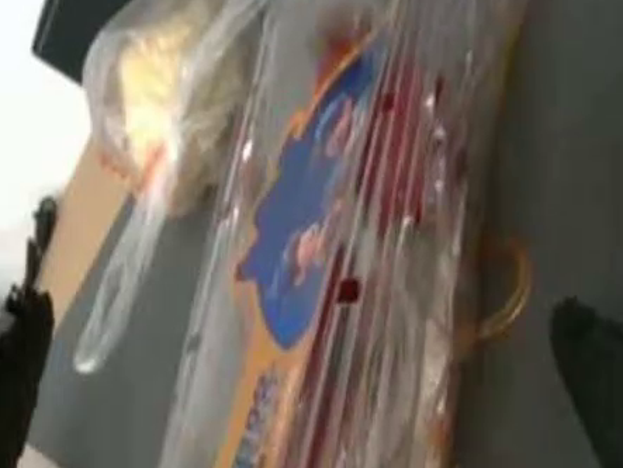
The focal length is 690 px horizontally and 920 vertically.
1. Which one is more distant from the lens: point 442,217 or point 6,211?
point 6,211
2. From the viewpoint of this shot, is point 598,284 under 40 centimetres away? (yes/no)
yes
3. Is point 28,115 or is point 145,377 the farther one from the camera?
point 28,115
